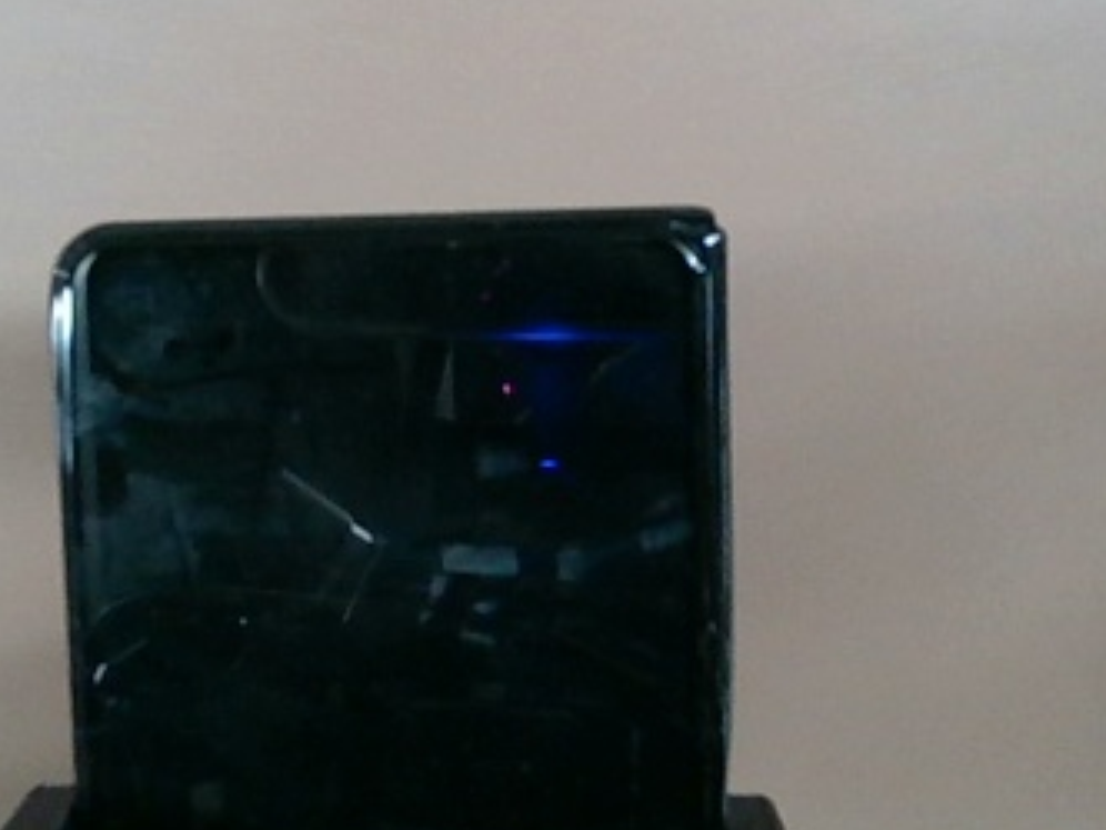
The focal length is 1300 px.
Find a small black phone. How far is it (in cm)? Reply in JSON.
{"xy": [398, 465], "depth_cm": 13.1}
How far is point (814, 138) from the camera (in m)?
0.296
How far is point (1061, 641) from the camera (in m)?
0.344
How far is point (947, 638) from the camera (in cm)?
33.2
